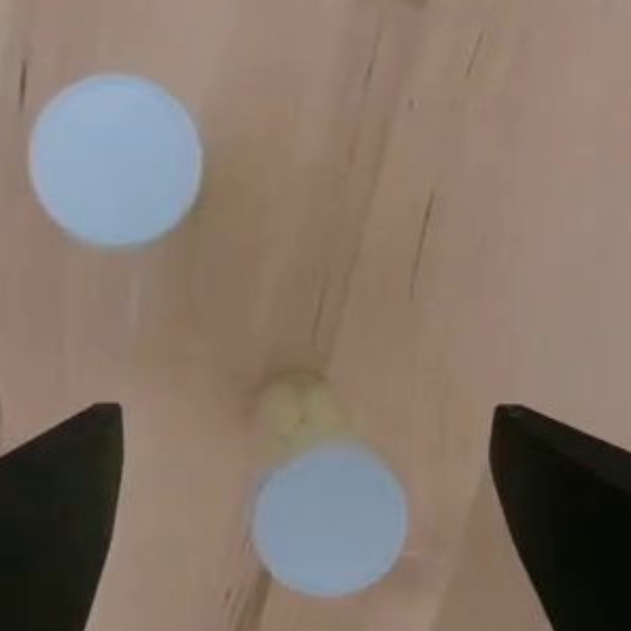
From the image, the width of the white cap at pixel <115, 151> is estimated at three centimetres.
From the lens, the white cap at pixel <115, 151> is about ten centimetres away.
